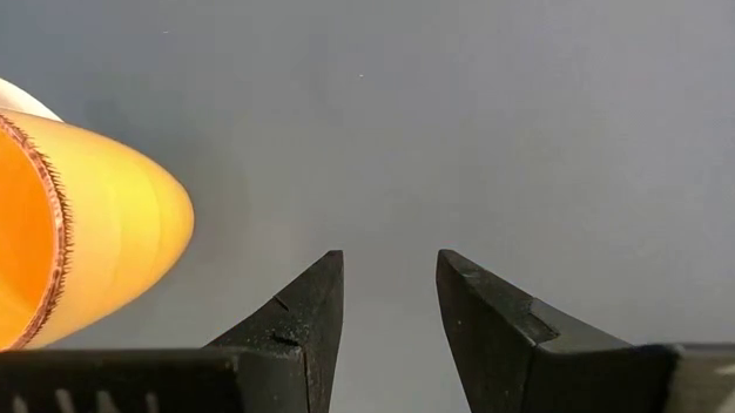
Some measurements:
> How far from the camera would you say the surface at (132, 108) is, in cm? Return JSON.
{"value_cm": 22.1}
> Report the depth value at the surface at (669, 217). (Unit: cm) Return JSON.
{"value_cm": 20.0}
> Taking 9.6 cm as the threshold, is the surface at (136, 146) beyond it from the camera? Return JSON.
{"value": true}
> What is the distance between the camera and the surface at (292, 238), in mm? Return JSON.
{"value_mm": 214}
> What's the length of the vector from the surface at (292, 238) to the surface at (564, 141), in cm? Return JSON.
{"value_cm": 15.7}
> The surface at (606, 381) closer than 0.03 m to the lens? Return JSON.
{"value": false}
